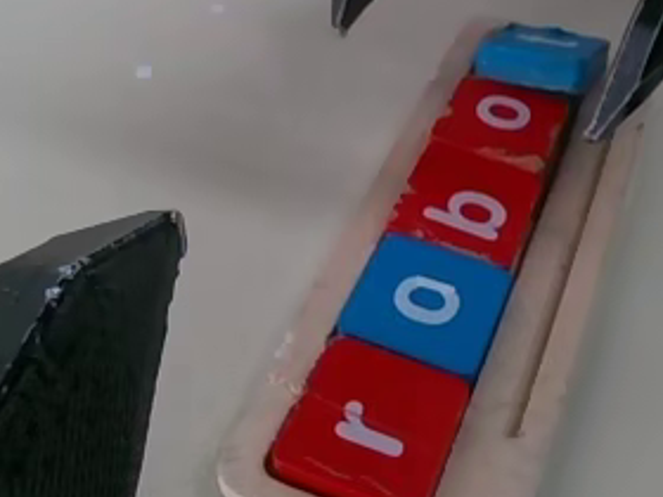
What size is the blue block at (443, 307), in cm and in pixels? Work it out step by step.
True span ~ 3.2 cm
Endpoints: (360, 276), (495, 327)
Span in pixels = sqrt((495 - 360)**2 + (327 - 276)**2) = 144 px
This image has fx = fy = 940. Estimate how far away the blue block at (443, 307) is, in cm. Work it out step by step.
Depth = focal length * true span / span in pixels = 940 * 3.2 / 144 = 20.9 cm
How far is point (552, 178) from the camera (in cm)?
24.5
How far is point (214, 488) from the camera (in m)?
0.184
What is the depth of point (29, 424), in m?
0.066
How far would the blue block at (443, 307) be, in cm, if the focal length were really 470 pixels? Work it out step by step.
Depth = focal length * true span / span in pixels = 470 * 3.2 / 144 = 10.4 cm
